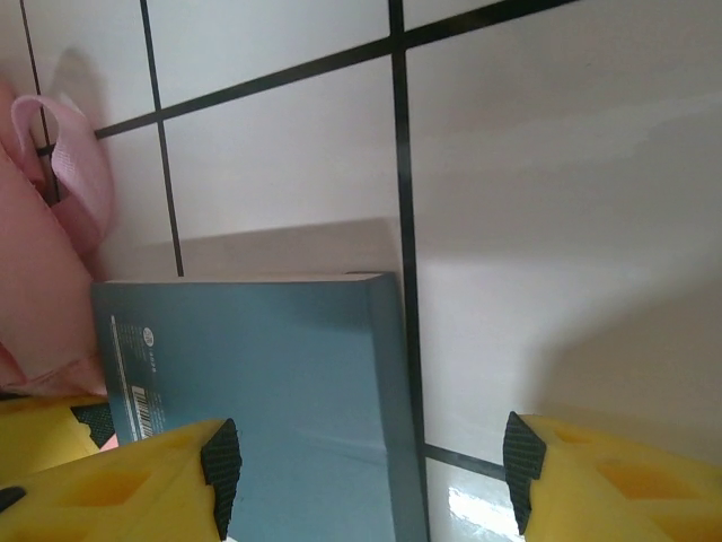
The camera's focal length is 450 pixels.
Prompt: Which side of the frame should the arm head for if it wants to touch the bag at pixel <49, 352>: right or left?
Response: left

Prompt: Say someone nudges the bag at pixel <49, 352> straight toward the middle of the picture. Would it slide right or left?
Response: right

